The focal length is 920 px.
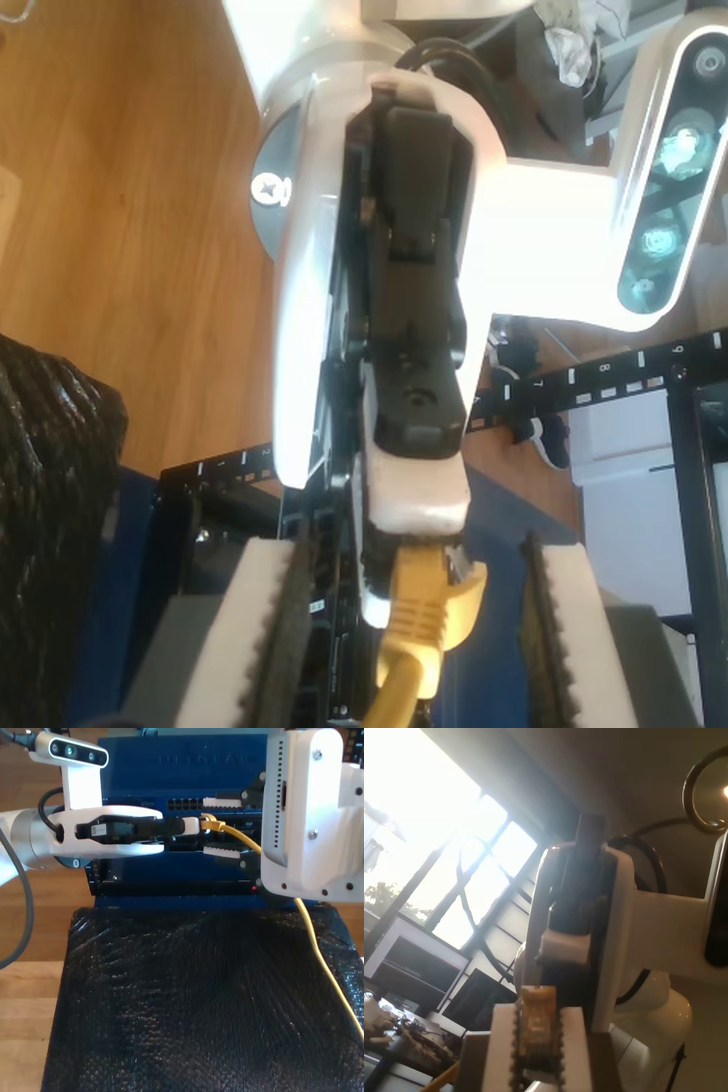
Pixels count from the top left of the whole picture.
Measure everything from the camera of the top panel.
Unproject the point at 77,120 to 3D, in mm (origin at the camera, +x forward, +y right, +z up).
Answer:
(1979, -593, 508)

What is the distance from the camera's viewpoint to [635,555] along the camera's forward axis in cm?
373.6

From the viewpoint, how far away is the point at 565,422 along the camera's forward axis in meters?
4.119

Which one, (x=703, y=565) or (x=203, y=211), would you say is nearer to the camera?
(x=703, y=565)

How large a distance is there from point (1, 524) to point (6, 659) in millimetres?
79

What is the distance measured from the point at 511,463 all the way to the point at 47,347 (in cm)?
198.1

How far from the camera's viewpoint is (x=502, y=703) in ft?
1.912

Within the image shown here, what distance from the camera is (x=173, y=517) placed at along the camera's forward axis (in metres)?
0.732

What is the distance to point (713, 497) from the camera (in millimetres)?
511

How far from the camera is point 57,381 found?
0.626 meters

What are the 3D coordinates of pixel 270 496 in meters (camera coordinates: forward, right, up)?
(0.772, -0.077, -0.110)

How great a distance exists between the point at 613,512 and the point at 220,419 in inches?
88.87

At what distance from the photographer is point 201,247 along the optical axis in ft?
7.313

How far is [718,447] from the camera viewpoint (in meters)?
0.542

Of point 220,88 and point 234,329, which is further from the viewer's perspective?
point 220,88

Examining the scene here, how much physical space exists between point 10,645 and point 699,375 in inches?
16.95

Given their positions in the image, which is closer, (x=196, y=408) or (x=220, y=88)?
(x=196, y=408)
